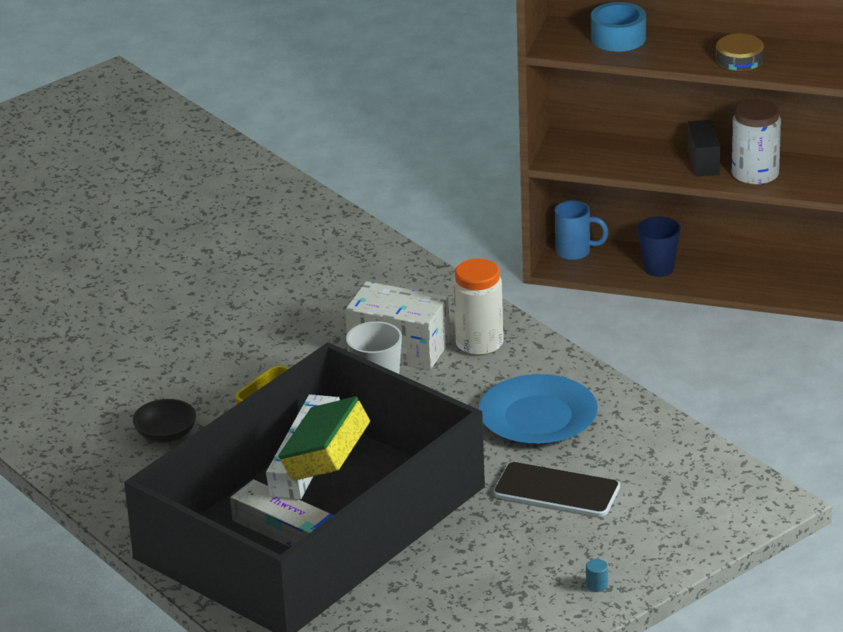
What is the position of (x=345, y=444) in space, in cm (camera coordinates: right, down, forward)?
(-9.5, 15.9, 371.3)

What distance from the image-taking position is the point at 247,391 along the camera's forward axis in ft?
13.044

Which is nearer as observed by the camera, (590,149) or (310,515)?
(310,515)

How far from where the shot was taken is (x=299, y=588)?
3.585m

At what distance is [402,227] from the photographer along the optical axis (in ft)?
19.094

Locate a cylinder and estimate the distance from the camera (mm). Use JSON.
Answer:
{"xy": [596, 575], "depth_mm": 3637}

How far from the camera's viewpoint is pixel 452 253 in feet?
18.815

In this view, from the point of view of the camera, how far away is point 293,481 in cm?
374.4

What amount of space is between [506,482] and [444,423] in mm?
111

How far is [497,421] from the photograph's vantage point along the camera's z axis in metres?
3.938

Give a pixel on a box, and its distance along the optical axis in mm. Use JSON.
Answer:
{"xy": [409, 317], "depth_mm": 4037}

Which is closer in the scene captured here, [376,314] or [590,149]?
[376,314]

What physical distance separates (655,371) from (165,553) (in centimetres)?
185.7

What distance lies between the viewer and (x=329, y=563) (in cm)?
361.6

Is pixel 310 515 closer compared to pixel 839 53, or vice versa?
pixel 310 515

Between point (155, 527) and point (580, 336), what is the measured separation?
1.923 m

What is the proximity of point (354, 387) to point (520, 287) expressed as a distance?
5.737 feet

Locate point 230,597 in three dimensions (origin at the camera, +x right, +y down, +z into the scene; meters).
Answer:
(-0.232, 0.343, 3.639)

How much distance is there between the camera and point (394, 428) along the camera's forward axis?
389.1 cm
